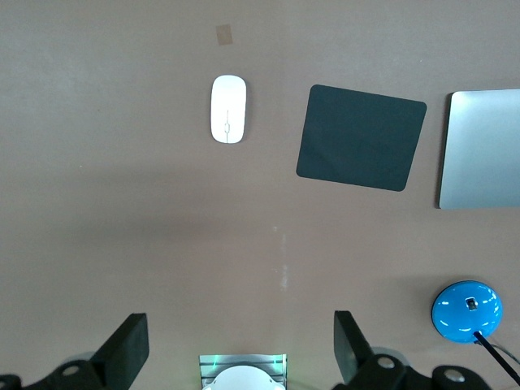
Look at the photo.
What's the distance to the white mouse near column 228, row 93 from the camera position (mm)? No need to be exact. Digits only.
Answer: 527
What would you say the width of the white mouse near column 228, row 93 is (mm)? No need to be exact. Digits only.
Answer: 56
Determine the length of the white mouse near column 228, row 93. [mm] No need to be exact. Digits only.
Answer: 112
